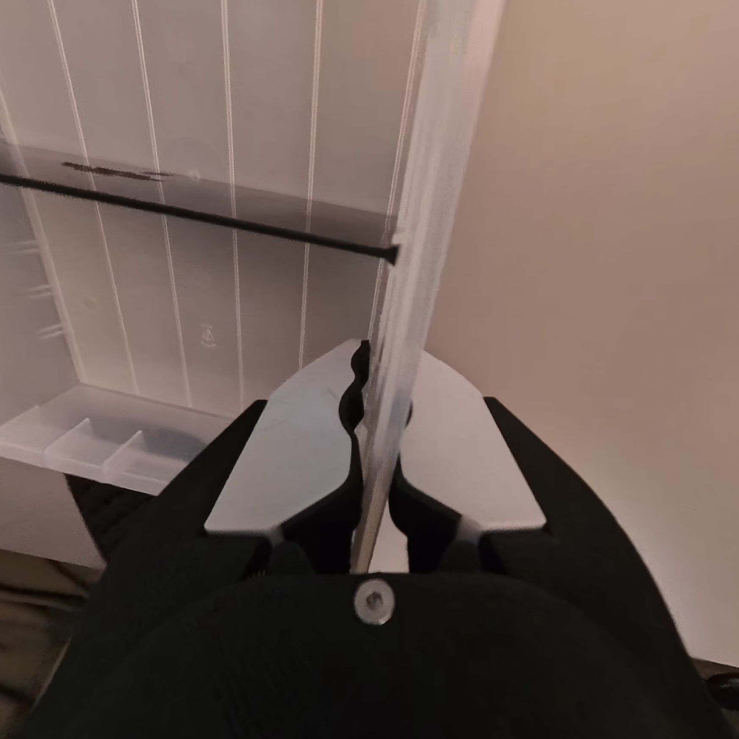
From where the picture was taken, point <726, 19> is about 9.9 cm away.
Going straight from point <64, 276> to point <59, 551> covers 29.7 cm.
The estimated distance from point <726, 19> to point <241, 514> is 19.3 cm.
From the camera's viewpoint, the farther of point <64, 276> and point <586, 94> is point <64, 276>.
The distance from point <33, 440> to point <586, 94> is 29.3 cm.
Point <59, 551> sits 33.8 cm from the camera.
